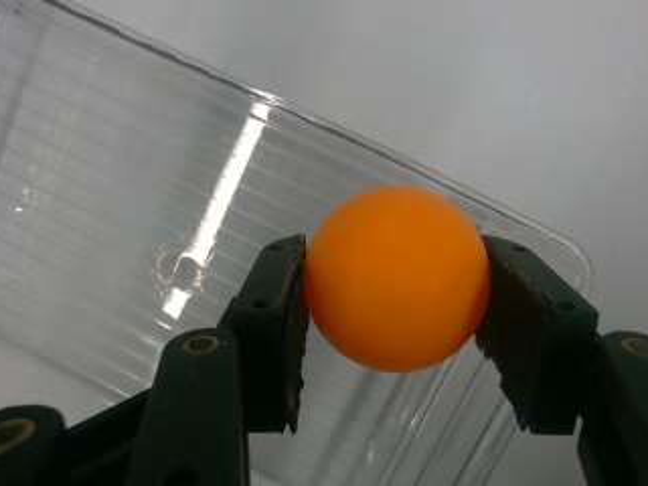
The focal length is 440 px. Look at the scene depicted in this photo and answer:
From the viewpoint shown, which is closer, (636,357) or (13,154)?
(636,357)

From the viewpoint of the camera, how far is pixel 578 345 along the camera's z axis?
6.7 centimetres

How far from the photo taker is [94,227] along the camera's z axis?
21.7cm

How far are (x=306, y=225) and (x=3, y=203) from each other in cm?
15.1

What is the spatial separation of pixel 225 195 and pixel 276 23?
0.257ft

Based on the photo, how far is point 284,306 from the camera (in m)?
0.076

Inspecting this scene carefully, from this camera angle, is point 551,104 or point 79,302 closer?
point 551,104

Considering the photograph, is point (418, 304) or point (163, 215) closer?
point (418, 304)

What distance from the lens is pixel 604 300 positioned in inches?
7.08

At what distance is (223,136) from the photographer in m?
0.200

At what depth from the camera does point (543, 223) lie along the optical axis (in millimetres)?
181

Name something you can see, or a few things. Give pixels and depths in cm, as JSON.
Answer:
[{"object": "tray", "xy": [77, 191], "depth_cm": 21.6}, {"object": "orange ball", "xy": [395, 278], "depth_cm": 7.3}]

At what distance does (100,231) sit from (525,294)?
200 mm

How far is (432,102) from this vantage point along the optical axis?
184 millimetres

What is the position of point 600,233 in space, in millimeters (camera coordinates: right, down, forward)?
(117, -4, 177)

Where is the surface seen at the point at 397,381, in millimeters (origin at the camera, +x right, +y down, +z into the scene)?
(34, 63, 199)

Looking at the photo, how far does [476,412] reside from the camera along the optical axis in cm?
19.5

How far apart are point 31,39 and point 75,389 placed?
169 mm
